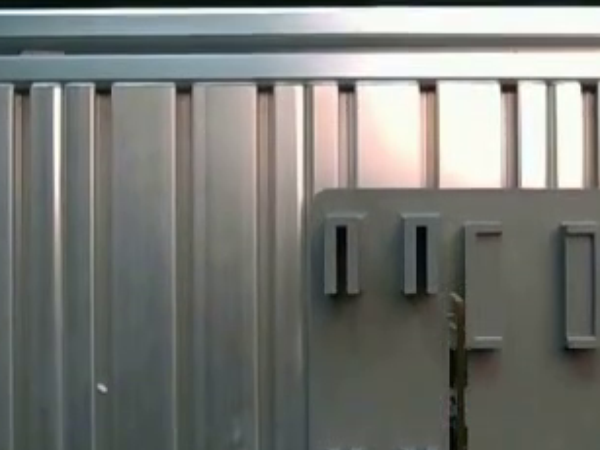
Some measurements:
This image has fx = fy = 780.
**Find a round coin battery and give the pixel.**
No round coin battery in view, so I can't say.

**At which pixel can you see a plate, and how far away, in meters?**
(x=526, y=398), 0.354 m

